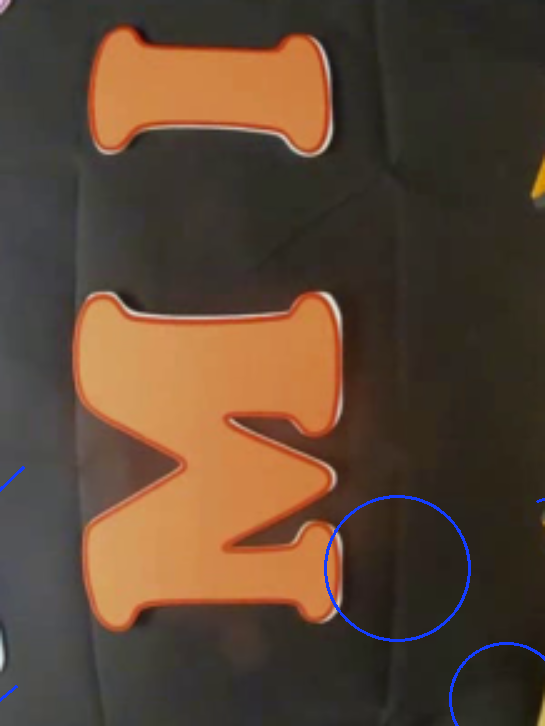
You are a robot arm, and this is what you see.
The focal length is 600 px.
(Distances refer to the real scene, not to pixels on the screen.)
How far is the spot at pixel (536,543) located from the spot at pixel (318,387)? About 38.1 centimeters apart.
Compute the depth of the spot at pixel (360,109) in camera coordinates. That's 58.7 centimeters.
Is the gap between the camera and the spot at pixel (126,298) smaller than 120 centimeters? yes
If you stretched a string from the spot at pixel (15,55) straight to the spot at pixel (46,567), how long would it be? Somewhere around 59.5 centimeters.
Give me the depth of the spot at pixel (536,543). That's 62.8 centimeters.
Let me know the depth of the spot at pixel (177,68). The depth is 57.0 centimeters.
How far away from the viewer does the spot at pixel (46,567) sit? Around 56.9 centimeters.
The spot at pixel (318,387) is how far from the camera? Maybe 57.2 centimeters.
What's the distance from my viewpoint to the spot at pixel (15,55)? 56.1 centimeters.
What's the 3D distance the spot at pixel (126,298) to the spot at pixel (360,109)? Roughly 34.8 centimeters in a straight line.
